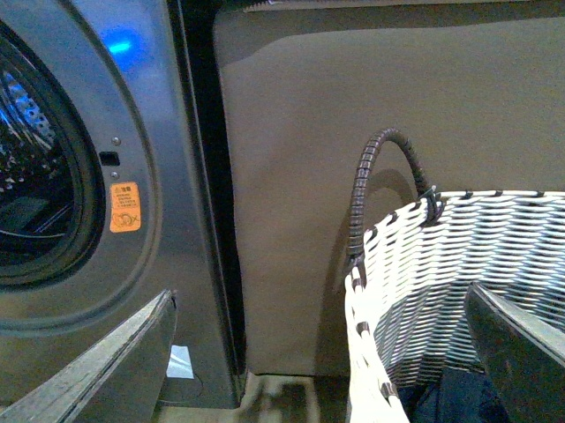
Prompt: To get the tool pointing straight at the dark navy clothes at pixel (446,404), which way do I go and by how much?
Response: right: 185 mm, down: 330 mm

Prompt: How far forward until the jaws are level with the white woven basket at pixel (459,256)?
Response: 242 mm

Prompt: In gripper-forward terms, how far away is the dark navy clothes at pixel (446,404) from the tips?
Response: 169 mm

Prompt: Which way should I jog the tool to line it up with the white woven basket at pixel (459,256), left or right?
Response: right

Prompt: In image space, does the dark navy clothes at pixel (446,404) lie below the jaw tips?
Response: yes

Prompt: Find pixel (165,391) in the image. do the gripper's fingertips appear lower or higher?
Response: higher

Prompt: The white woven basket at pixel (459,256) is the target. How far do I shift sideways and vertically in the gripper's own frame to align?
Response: right: 190 mm, down: 166 mm

